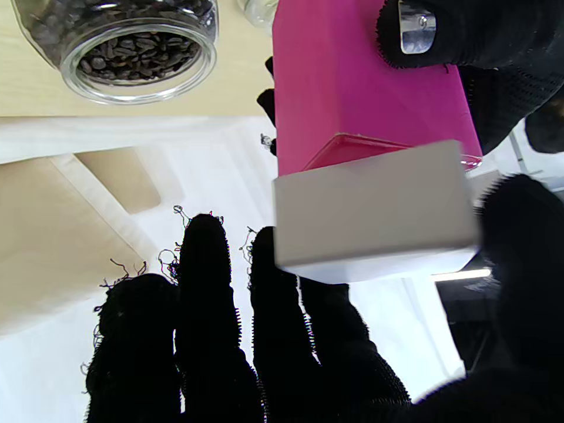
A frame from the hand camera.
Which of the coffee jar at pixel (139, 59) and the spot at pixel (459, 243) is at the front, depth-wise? spot at pixel (459, 243)
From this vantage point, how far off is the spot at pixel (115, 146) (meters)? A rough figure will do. 0.55
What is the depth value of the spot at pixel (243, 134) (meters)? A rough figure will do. 0.77
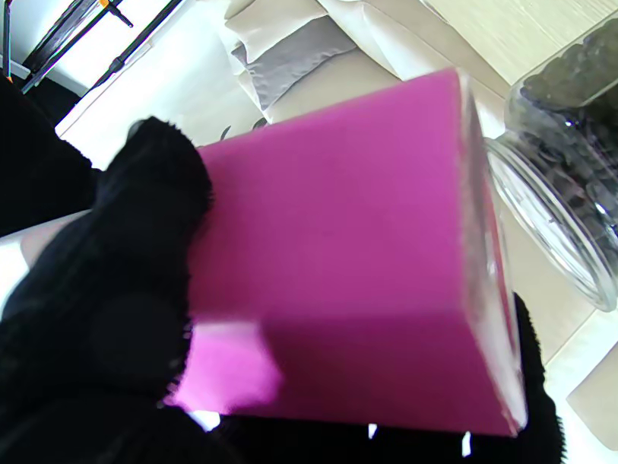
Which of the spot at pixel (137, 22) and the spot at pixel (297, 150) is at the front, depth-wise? spot at pixel (297, 150)
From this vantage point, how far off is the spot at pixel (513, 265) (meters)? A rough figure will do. 0.50
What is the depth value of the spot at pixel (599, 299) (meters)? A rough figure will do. 0.18
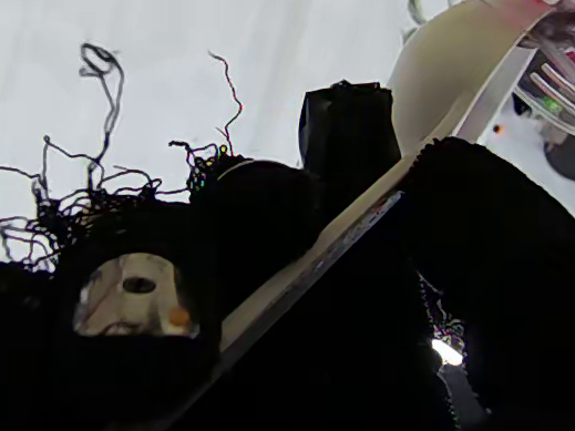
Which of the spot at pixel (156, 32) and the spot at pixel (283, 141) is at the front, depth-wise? spot at pixel (156, 32)
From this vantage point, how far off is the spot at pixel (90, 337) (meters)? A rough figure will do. 0.06
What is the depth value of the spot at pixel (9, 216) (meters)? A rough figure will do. 0.51
